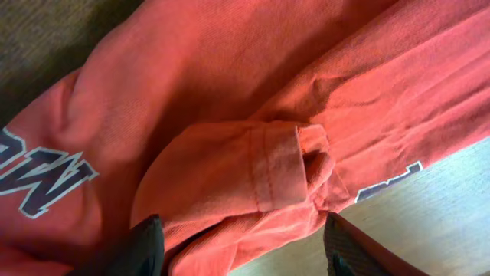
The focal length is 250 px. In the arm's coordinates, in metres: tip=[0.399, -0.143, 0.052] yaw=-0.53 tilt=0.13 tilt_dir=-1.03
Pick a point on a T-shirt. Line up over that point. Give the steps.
T-shirt: at (246, 111)
Going straight down, the gripper lands at: (239, 195)
Error right in the image ≈ 0.007 m
Error up in the image ≈ 0.024 m
Image right, in the arm's axes = (cos(yaw), sin(yaw)) = (cos(-0.53), sin(-0.53)) = (0.863, -0.506)
Image up, in the arm's axes = (-sin(yaw), cos(yaw)) = (0.506, 0.863)
Move = error right * image right + error up * image up = 0.007 * (0.863, -0.506) + 0.024 * (0.506, 0.863) = (0.018, 0.017) m
Target = tip + move = (0.399, -0.143) + (0.018, 0.017) = (0.417, -0.126) m
Length of the move = sqrt(0.018^2 + 0.017^2) = 0.025 m
Already lined up (within 0.02 m)? 0.025 >= 0.02, so no
